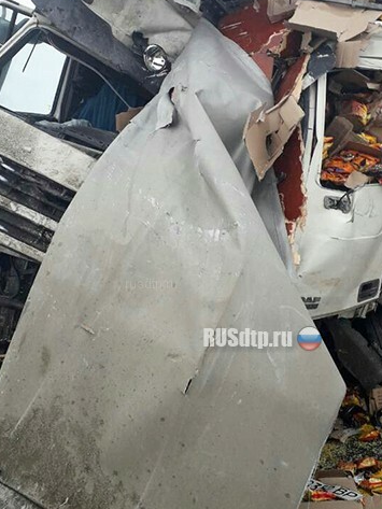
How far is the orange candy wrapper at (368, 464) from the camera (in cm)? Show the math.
Endpoints: (356, 465), (377, 462)
Physical size ≈ 10.7 cm
Size in pixels = √((377 - 356)² + (465 - 462)²) = 21 px
Focal length ≈ 610 px
Depth = focal length · physical size / size in pixels = 610 · 10.7 / 21 = 310.8 cm
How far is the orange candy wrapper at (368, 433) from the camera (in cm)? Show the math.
Endpoints: (357, 435), (380, 435)
Physical size ≈ 12.9 cm
Size in pixels = 380 - 357 = 23 px
Depth = focal length · physical size / size in pixels = 610 · 12.9 / 23 = 342.1 cm
